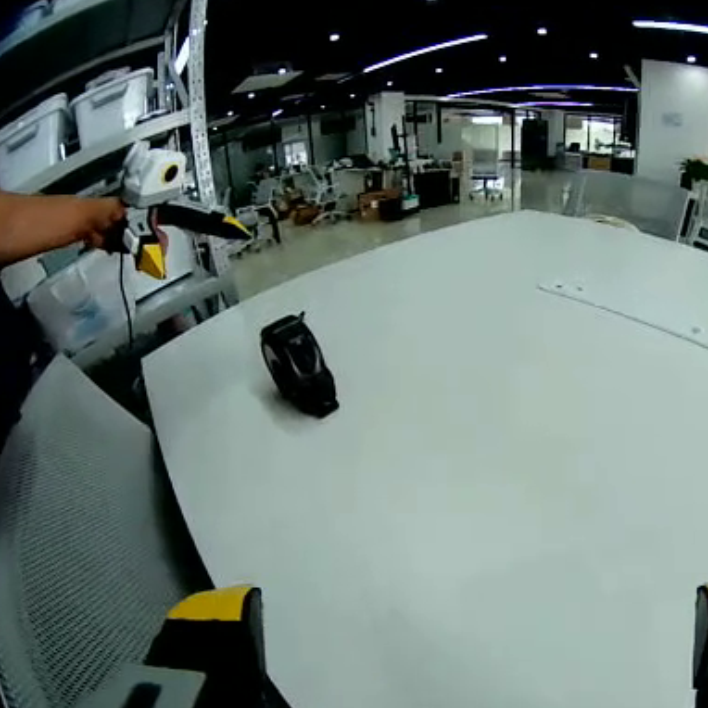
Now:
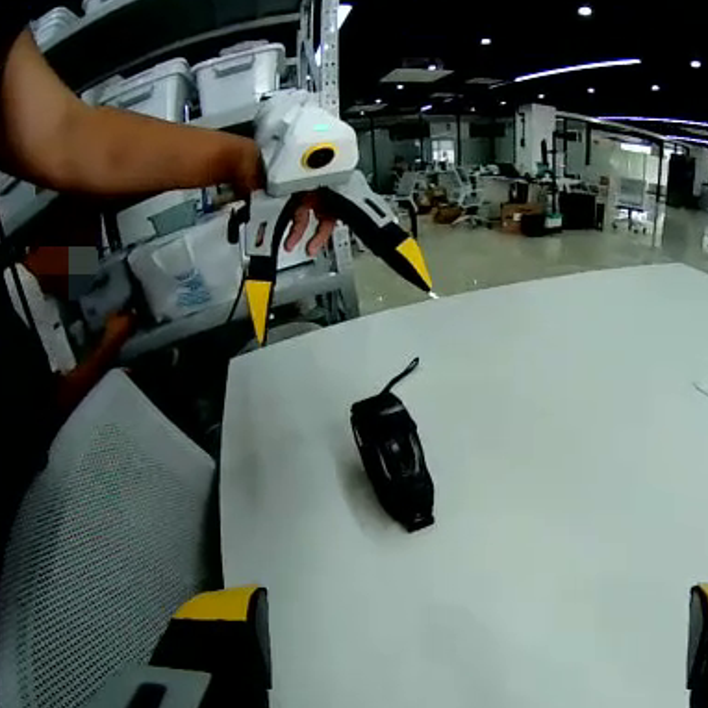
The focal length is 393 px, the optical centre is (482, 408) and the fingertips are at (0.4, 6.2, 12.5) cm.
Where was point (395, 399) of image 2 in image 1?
[296, 317]
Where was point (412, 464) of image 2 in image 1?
[314, 360]
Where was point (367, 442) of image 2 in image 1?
[278, 349]
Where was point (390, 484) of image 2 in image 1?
[299, 381]
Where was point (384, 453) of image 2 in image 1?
[291, 351]
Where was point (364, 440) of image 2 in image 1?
[275, 350]
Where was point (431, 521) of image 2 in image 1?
[336, 406]
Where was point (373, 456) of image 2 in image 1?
[283, 362]
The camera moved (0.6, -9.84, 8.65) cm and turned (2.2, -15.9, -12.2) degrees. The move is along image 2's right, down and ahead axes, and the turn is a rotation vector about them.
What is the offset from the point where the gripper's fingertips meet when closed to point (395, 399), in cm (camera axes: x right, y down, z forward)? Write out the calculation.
In image 1: (296, 317)
Lens distortion: too large to triangulate
Estimated depth ≈ 30.9 cm
Right of the camera ≈ -7.0 cm
Down from the camera ≈ -0.7 cm
Offset = (right, down, depth) - fingertips = (-7.0, -0.7, 30.9) - (0.4, 6.2, 12.5) = (-7.4, -6.9, 18.4) cm
Between the fingers? no
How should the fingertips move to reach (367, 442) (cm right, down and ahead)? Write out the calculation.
In image 1: (278, 349)
Lens distortion: too large to triangulate
Estimated depth ≈ 30.1 cm
Right of the camera ≈ -9.1 cm
Down from the camera ≈ 2.7 cm
Offset = (right, down, depth) - fingertips = (-9.1, 2.7, 30.1) - (0.4, 6.2, 12.5) = (-9.5, -3.5, 17.6) cm
Between the fingers? no
